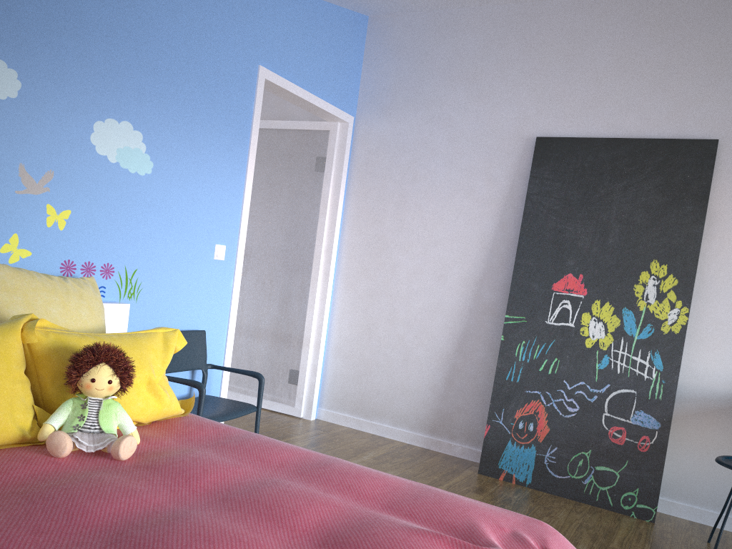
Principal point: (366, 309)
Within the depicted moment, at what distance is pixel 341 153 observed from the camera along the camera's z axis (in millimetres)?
4340

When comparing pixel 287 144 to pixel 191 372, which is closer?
pixel 191 372

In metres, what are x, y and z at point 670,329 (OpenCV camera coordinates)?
(1.59, 0.11, 3.32)

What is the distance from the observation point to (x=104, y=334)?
2150 mm

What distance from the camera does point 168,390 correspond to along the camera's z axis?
7.38 feet

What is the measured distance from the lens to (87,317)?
2.34 metres

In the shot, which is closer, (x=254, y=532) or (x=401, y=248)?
(x=254, y=532)

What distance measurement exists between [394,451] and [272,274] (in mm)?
1550

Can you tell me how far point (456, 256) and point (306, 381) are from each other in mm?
1370

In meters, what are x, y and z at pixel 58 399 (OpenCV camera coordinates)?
(-0.94, 0.28, 1.95)

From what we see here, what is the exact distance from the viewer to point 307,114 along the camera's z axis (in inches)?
181

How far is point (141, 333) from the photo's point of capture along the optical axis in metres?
2.29

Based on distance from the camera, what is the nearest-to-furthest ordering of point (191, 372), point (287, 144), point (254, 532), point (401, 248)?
1. point (254, 532)
2. point (191, 372)
3. point (401, 248)
4. point (287, 144)

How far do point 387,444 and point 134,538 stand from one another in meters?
2.83

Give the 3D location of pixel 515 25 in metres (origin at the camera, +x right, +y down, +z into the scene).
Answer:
(0.91, -1.73, 3.86)

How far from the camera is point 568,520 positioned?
313 cm

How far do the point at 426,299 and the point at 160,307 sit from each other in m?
1.74

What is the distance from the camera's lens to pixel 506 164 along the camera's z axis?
3.88 m

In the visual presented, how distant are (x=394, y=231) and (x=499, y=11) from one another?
1.49m

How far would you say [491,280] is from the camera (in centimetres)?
392

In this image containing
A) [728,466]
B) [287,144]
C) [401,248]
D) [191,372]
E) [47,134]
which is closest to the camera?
[47,134]

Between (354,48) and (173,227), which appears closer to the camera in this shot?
(173,227)

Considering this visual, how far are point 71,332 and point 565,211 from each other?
270 centimetres
